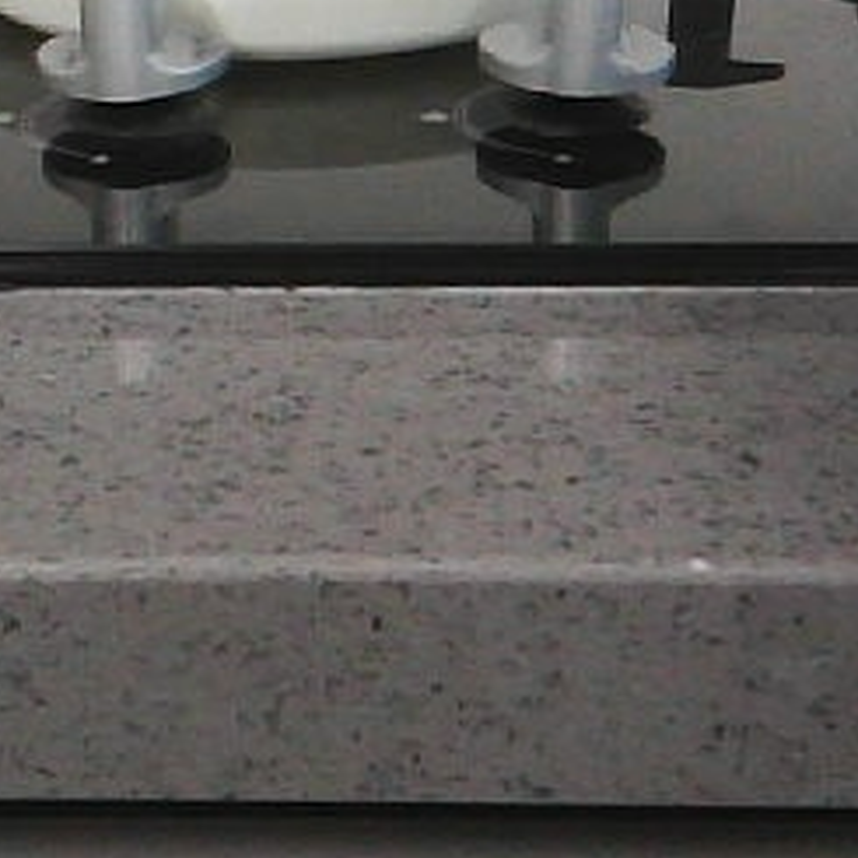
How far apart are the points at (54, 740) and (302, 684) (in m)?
0.036
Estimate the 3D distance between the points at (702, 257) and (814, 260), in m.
0.020
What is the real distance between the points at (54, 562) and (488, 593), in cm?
5.9
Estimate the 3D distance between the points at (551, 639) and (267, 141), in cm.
18.9
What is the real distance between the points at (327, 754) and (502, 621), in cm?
3.2
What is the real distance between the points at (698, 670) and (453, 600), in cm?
3.6
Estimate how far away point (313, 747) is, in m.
0.242
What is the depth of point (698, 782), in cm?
24.3
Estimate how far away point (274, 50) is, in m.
0.396
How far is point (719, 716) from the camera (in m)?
0.239
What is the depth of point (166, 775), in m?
0.244
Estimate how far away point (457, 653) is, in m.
0.235
